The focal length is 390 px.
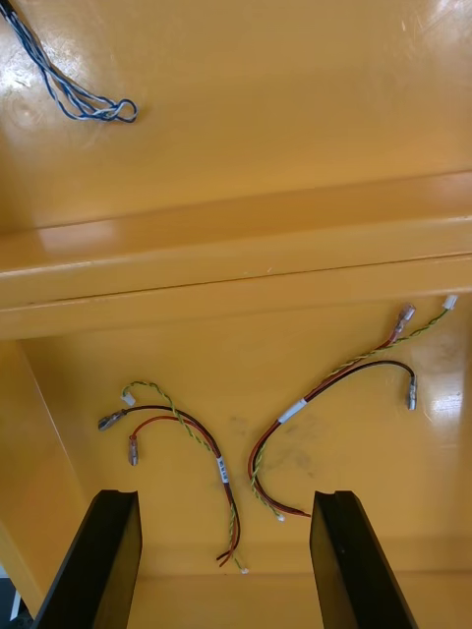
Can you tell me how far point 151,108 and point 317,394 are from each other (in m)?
0.180

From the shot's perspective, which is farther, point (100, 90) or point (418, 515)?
point (418, 515)

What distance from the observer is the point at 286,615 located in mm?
298

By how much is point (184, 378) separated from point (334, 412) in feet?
0.321

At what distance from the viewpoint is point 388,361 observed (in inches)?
8.96

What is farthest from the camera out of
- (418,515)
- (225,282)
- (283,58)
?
(418,515)

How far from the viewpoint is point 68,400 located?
25.6cm

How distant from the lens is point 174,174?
0.627 feet

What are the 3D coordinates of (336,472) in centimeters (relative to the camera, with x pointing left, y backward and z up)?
(-7.6, -26.8, -11.0)

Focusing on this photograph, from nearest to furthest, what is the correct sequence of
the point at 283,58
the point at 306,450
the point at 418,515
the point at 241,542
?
1. the point at 283,58
2. the point at 306,450
3. the point at 418,515
4. the point at 241,542

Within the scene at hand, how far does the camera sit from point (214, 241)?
144mm

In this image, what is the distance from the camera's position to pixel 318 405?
0.804 ft

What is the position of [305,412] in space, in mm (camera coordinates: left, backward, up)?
(-50, -248, -63)

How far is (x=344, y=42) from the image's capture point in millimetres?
164

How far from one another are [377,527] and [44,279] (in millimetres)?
288

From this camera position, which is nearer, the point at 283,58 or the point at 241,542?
the point at 283,58

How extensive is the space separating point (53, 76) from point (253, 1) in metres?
0.093

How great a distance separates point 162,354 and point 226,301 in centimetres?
9.9

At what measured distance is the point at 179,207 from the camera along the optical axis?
0.649 feet

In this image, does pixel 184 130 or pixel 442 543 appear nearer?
pixel 184 130

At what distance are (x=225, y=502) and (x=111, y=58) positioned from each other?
28.4 cm

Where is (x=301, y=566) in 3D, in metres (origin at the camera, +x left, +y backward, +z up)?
(-0.060, -0.313, -0.206)

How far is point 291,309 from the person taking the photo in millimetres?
149
